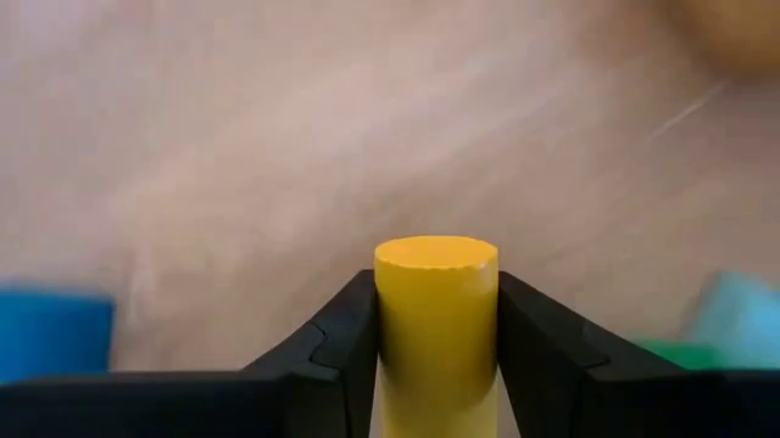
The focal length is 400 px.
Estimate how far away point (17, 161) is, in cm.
13.2
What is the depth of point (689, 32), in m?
0.129
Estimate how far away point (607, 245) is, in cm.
13.3
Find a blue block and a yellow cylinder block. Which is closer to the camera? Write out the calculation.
Blue block: at (55, 321), depth ≈ 11.9 cm
Yellow cylinder block: at (434, 269), depth ≈ 7.8 cm
Compare the depths: 7.8 < 11.9
Closer to the camera: yellow cylinder block
